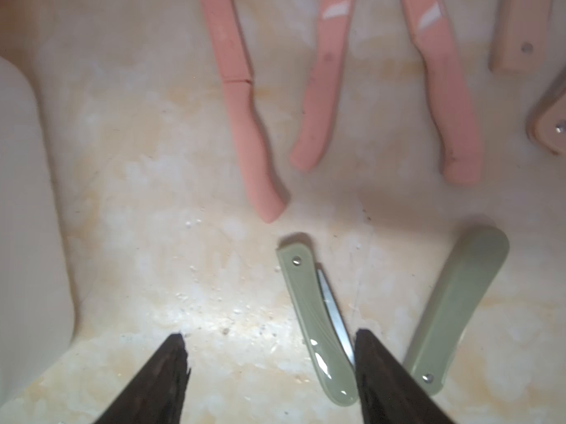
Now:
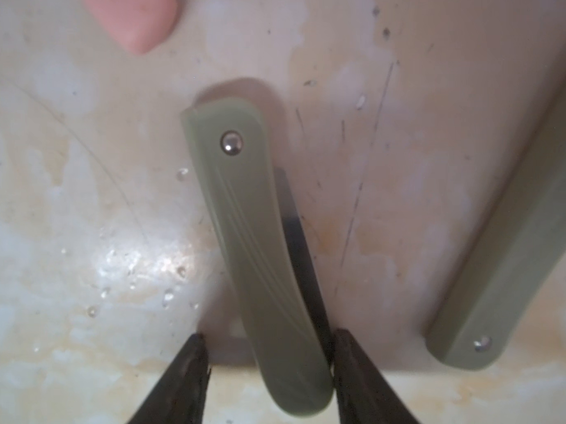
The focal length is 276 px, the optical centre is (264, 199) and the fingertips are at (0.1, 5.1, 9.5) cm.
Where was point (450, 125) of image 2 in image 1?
[402, 259]
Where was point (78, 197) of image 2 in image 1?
[231, 274]
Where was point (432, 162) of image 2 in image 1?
[395, 276]
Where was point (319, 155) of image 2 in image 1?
[339, 267]
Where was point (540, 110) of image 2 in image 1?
[446, 257]
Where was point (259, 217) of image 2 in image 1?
[310, 293]
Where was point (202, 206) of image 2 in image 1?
[284, 285]
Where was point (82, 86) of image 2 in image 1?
[241, 229]
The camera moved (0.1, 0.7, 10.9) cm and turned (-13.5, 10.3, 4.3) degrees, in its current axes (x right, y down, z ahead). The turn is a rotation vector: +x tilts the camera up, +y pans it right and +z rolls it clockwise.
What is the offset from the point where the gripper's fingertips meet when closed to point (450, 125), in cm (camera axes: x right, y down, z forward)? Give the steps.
Match in image 1: (402, 259)
Lens distortion: small
Without the rotation = (402, 259) rotated by (13.5, -10.3, -4.3) degrees = (344, 183)
Parallax in x = 344 - 450 = -106 px
Pixels from centre = 344 - 264 = 80 px
Depth = (focal length * move right - pixels from centre * move ahead) / parallax = (276 * 0.1 - 80 * 10.9) / (-106) = (27.6 - 872) / (-106) = -844.4 / (-106) = 8.0 cm
Right of the camera = (x - centre x) * depth / focal length = (450 - 264) * 8.0 / 276 = 5.4 cm
Down from the camera = (y - centre y) * depth / focal length = (125 - 199) * 8.0 / 276 = -2.1 cm
From the fingertips = (right, down, depth) - fingertips = (5.4, -2.1, 8.0) - (0.1, 5.1, 9.5) = (5.3, -7.2, -1.5) cm
Between the fingers? no
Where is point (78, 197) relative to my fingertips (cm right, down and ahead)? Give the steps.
Match in image 1: (231, 274)
Lens distortion: small
Without the rotation = (231, 274) rotated by (13.5, -10.3, -4.3) degrees = (184, 213)
Parallax in x = 184 - 78 = 106 px
Pixels from centre = 184 - 264 = -80 px
Depth = (focal length * move right - pixels from centre * move ahead) / parallax = (276 * 0.1 - (-80) * 10.9) / 106 = (27.6 - (-872)) / 106 = 899.6 / 106 = 8.5 cm
Right of the camera = (x - centre x) * depth / focal length = (78 - 264) * 8.5 / 276 = -5.7 cm
Down from the camera = (y - centre y) * depth / focal length = (197 - 199) * 8.5 / 276 = -0.1 cm
From the fingertips = (right, down, depth) - fingertips = (-5.7, -0.1, 8.5) - (0.1, 5.1, 9.5) = (-5.8, -5.2, -1.0) cm
Between the fingers? no
